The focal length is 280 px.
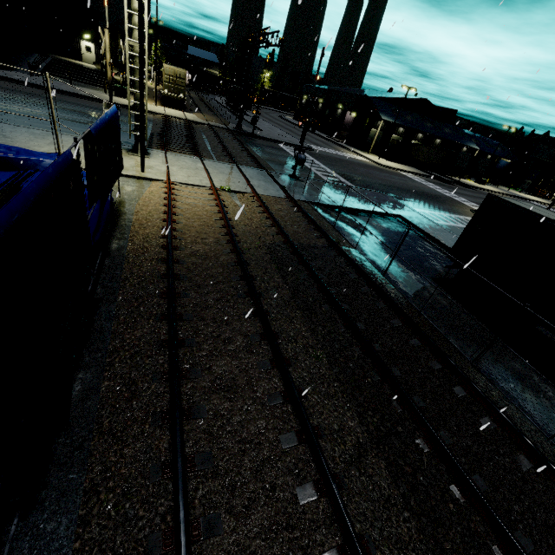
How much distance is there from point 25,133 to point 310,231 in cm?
1466

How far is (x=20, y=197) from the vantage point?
2.99m

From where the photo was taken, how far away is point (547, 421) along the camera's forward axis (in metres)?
6.14

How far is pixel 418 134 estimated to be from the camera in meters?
54.2

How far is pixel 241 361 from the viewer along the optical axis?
5691 millimetres

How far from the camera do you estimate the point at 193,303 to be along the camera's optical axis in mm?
6707

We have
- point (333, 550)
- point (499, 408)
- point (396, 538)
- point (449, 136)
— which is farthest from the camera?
point (449, 136)

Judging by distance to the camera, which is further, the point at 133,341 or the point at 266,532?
the point at 133,341

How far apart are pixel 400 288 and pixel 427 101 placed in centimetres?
5672

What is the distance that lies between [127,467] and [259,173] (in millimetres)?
17691

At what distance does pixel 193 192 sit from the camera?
42.4ft

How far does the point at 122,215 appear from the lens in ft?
31.8

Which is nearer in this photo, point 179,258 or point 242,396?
point 242,396

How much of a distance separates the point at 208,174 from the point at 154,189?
389 centimetres

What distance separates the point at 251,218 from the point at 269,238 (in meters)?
1.96

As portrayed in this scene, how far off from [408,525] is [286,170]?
874 inches

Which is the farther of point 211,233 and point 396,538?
point 211,233

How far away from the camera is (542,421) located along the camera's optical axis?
261 inches

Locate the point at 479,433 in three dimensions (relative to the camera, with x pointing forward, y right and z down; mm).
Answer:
(5727, 4179, 3212)

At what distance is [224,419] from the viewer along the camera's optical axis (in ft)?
15.2

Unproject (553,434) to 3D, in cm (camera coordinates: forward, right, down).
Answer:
(605, 603, 343)

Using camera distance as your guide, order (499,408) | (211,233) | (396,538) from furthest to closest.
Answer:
1. (211,233)
2. (499,408)
3. (396,538)

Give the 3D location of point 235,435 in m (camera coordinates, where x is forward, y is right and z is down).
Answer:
(4.47, -0.68, 2.55)
